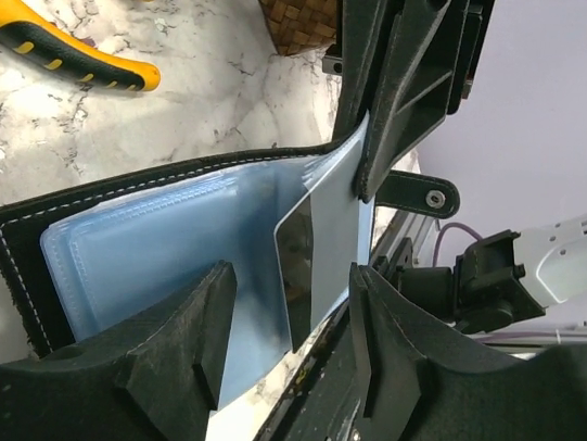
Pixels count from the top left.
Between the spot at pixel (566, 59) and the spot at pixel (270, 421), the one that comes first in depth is the spot at pixel (270, 421).
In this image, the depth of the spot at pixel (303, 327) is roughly 18.3 cm.
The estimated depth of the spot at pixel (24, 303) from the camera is 10.9 cm.
